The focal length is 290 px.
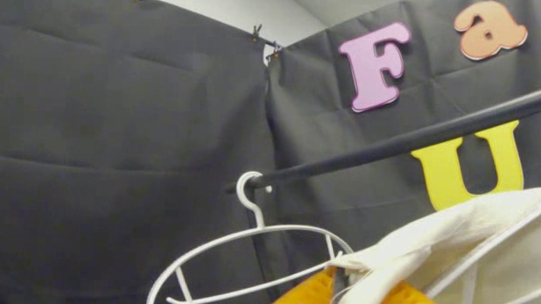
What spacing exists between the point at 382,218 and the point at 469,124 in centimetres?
64.3

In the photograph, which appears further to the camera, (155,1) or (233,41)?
(233,41)

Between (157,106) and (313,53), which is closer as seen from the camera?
(157,106)

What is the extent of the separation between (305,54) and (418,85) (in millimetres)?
563

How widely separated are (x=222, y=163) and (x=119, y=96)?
42.8cm

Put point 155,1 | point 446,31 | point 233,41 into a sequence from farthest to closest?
point 233,41 → point 155,1 → point 446,31

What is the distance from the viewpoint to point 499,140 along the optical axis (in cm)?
56.1

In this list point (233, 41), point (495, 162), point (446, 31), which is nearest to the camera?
point (495, 162)

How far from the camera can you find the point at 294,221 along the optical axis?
95.1 centimetres

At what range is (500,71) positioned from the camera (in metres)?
0.599

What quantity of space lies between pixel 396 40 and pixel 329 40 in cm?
32.4

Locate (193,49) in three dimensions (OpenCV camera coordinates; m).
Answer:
(-0.330, -0.441, 1.032)

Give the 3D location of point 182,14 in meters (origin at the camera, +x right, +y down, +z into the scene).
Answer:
(-0.417, -0.632, 1.037)

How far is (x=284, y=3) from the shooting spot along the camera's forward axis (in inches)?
82.42

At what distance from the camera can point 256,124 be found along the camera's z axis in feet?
3.677

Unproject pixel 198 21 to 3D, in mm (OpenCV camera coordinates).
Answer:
(-350, -617, 1086)

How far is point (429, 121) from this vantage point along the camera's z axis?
759 mm

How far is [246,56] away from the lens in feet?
3.987

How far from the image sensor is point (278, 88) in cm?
118.8

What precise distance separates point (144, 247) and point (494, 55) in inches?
48.03

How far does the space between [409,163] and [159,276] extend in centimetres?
82.5

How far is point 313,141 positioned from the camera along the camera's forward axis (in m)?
1.010
